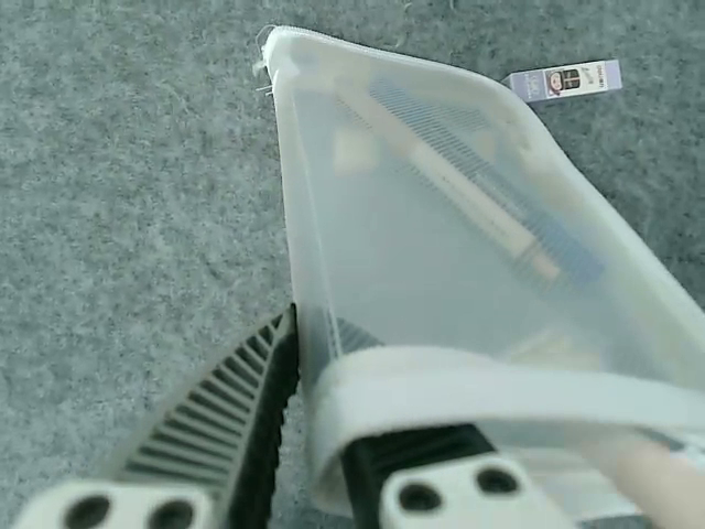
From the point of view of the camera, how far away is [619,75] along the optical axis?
0.835 feet

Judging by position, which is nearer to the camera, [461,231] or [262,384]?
[262,384]

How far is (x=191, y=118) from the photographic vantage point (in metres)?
0.252

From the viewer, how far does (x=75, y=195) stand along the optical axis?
250 mm

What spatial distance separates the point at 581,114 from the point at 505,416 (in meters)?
0.226

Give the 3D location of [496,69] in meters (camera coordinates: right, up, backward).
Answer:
(0.073, 0.101, -0.254)

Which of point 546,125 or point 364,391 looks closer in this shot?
point 364,391

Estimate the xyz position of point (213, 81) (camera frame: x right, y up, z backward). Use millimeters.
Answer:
(-70, 94, -251)

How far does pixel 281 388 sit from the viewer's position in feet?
0.286

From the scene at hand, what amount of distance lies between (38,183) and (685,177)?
32.9 cm

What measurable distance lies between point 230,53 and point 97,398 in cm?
18.6

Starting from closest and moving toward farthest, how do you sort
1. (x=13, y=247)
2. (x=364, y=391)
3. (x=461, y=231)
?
1. (x=364, y=391)
2. (x=461, y=231)
3. (x=13, y=247)

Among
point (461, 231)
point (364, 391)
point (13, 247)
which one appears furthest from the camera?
point (13, 247)

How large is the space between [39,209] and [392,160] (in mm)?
184

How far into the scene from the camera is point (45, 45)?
0.249 meters

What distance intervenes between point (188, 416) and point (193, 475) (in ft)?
0.037

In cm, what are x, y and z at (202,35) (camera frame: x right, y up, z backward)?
(-7.6, 11.7, -25.2)

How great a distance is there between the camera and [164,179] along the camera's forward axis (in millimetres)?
251

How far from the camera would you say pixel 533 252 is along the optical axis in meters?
0.188

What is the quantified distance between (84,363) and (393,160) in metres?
0.186

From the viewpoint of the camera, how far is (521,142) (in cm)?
20.1

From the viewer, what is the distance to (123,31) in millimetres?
250
